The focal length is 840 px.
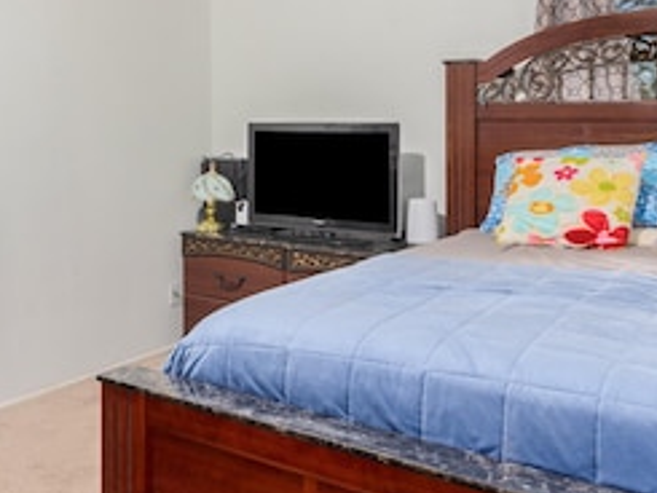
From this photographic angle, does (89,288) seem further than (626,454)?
Yes

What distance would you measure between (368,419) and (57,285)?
96.2 inches

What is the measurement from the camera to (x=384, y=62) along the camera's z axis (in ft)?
13.8

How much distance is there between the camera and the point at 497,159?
3674mm

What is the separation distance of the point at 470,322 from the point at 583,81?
2.01 metres

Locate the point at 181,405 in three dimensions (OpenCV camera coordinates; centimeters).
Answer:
(-33, 34, 189)

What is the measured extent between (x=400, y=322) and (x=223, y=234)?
2388 mm

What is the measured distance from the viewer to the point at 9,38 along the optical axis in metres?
3.40

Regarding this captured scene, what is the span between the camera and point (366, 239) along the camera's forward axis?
3949 mm

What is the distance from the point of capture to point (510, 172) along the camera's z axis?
11.1ft

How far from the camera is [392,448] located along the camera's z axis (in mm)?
1694

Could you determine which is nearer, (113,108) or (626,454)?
(626,454)

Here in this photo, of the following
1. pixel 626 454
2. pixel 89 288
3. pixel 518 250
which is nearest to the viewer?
pixel 626 454

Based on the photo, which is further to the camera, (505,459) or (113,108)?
(113,108)

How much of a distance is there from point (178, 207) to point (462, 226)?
1578mm

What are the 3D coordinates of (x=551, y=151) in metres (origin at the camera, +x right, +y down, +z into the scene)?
(0.84, -0.39, 3.49)

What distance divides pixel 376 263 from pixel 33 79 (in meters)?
1.88

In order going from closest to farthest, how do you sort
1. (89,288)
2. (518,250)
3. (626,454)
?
(626,454)
(518,250)
(89,288)

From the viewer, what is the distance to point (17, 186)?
11.6ft

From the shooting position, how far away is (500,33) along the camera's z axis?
393 centimetres

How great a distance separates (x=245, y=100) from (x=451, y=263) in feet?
7.56

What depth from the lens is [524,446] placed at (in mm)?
1653

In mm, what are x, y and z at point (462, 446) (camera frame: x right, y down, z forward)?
(230, 356, 1701)
